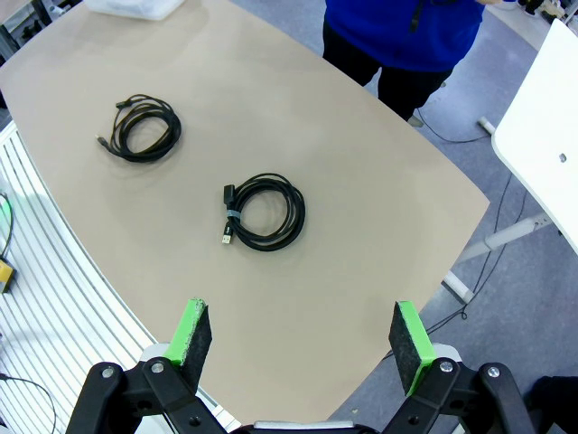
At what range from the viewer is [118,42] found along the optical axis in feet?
2.07

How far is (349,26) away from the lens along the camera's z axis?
67.7 centimetres

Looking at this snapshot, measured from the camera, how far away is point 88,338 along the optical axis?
57.3 cm

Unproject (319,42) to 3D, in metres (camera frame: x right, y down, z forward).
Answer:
(0.186, -1.152, 1.847)

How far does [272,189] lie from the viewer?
1.760 ft

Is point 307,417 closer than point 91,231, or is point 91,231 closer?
point 307,417

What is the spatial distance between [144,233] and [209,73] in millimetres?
349

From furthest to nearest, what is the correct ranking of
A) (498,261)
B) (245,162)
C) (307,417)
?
(498,261)
(245,162)
(307,417)

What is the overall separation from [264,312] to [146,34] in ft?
2.23

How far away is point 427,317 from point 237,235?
1.23 meters

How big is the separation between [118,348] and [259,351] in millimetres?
330

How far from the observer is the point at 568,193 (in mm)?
620

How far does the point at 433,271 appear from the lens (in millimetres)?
525

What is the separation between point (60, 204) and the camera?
507mm

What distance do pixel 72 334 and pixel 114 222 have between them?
30.2 centimetres

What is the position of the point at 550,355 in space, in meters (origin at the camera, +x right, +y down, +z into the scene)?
(1.519, 0.766, 1.352)

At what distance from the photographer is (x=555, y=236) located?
5.161 feet

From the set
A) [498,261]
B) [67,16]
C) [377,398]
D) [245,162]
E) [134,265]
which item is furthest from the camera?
[498,261]

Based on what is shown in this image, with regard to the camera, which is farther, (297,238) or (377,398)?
(377,398)

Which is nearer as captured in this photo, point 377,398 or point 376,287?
point 376,287

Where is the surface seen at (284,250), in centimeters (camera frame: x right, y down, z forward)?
(-0.9, 4.1, 51.7)

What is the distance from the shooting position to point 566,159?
25.75 inches

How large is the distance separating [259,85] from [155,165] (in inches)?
10.08
